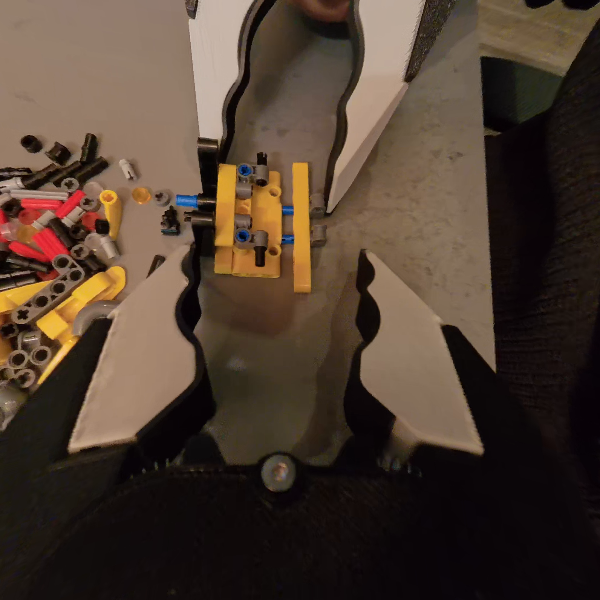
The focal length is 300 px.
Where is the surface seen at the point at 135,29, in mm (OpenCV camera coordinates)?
(-95, -156, 160)

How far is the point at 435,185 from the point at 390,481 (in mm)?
179

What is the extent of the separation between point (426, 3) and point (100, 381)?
163mm

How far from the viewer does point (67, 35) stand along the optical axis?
0.151m

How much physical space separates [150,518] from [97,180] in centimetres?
15.3

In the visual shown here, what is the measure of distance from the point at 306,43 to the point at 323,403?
0.216 m

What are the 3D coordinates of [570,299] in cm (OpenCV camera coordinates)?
(13.6, -0.1, 16.1)

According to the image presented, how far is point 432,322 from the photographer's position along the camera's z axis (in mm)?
93

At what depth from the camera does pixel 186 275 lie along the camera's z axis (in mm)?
110

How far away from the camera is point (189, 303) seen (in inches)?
3.88

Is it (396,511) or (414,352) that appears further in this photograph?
(414,352)

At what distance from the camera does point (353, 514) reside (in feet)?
0.164

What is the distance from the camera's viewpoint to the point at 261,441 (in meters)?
0.139

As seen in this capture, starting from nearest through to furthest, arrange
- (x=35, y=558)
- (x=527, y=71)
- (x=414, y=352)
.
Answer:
(x=35, y=558), (x=414, y=352), (x=527, y=71)

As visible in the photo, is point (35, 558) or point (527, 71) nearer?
point (35, 558)

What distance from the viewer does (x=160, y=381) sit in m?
0.072

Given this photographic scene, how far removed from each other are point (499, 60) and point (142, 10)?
1.228ft

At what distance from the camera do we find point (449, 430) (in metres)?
0.066

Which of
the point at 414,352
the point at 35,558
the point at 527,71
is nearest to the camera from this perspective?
the point at 35,558

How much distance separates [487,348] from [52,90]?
26.8cm

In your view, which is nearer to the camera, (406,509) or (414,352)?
(406,509)

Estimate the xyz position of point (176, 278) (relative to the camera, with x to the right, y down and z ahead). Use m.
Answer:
(-0.044, -0.008, 0.105)

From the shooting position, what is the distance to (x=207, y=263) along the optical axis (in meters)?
0.147
